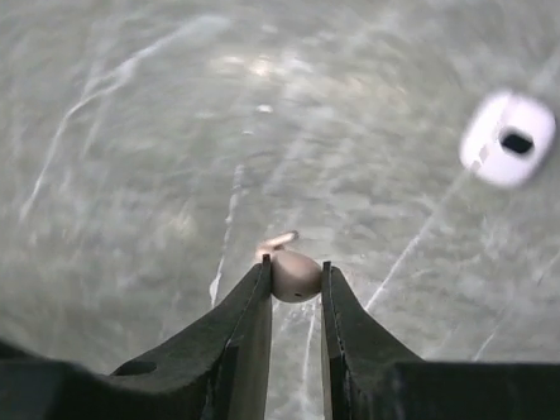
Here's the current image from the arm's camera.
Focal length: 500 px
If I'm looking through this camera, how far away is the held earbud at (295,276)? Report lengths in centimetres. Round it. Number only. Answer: 15
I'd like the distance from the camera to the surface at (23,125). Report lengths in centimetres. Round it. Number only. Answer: 44
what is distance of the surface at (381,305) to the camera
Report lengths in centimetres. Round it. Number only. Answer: 34
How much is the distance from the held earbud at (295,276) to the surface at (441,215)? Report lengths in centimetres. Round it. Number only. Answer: 20
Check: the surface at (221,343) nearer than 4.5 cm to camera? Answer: no
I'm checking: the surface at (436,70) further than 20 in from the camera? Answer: no
